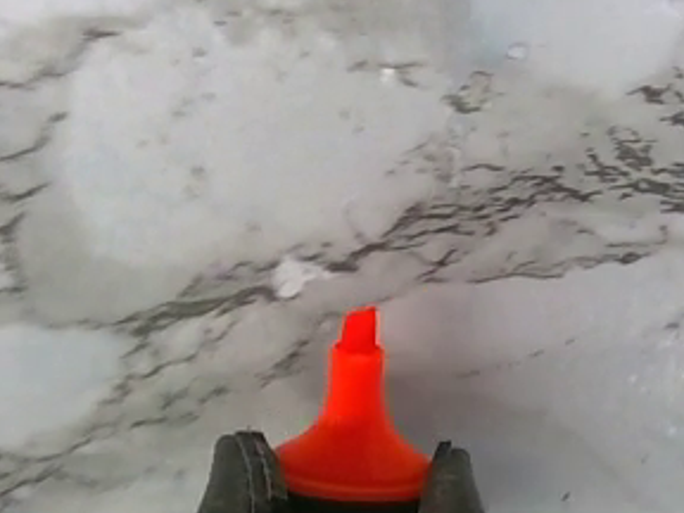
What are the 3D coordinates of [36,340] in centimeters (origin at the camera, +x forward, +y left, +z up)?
(17.7, 5.7, -1.6)

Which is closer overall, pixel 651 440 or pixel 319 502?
pixel 319 502

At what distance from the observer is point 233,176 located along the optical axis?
163 millimetres

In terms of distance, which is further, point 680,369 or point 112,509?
point 112,509

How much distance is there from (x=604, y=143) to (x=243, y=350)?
0.238ft

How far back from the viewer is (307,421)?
0.170 m

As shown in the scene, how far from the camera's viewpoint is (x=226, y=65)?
15.9 cm

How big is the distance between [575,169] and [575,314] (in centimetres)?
2.4

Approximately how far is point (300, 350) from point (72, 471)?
5.4 cm

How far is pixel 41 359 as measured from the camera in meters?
0.178

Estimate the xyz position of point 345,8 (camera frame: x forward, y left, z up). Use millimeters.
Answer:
(154, -1, 39)

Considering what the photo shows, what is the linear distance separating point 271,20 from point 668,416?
0.310 feet

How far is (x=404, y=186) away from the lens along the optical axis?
15.8 centimetres

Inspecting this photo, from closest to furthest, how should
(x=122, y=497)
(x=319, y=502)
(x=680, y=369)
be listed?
1. (x=319, y=502)
2. (x=680, y=369)
3. (x=122, y=497)

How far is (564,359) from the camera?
0.520ft

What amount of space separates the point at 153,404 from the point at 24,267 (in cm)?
3.4

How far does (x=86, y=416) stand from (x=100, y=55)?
67 millimetres

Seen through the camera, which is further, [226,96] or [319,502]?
[226,96]

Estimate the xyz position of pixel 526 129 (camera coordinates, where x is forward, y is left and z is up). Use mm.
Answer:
(152, -30, 20)

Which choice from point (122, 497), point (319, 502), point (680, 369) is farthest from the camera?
point (122, 497)

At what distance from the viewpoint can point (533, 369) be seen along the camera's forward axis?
16.0 cm

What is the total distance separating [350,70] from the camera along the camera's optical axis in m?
0.155

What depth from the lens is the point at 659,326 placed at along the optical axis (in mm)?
154
